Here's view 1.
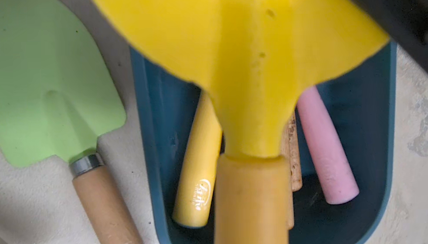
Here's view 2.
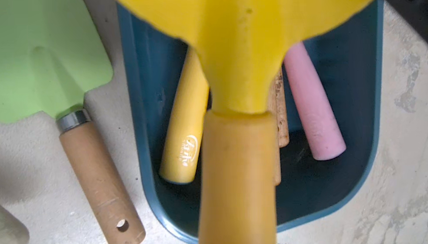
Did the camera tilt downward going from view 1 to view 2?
Yes
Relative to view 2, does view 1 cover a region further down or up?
Up
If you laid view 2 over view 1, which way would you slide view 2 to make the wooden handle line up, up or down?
Down
